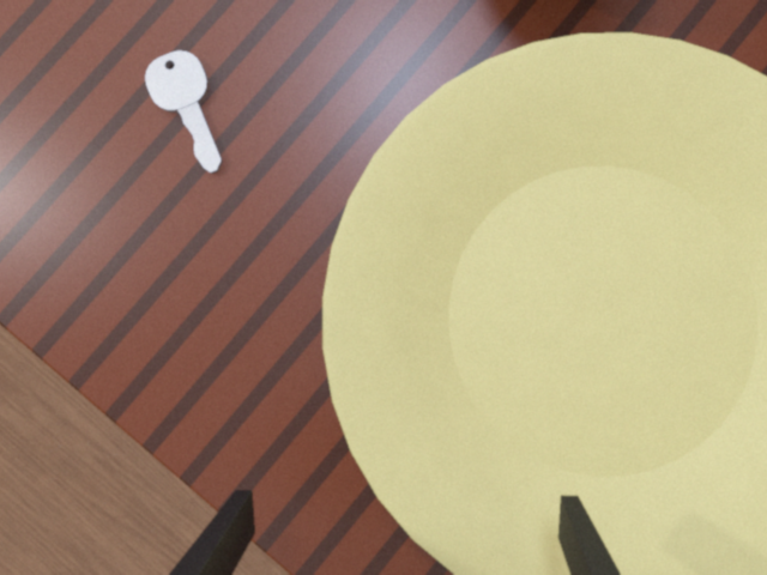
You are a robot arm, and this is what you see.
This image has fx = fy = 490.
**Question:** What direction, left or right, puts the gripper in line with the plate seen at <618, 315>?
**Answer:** It's right for the plate seen at <618, 315>.

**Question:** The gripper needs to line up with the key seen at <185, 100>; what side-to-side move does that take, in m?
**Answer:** Estimate: 0.09 m left.

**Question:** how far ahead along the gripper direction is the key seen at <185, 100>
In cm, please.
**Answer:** Roughly 7 cm ahead of the tips.

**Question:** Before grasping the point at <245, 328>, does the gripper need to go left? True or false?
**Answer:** True.

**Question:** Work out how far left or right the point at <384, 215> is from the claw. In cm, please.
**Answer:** Around 1 cm left.

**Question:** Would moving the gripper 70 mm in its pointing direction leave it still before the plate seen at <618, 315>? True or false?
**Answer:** False.

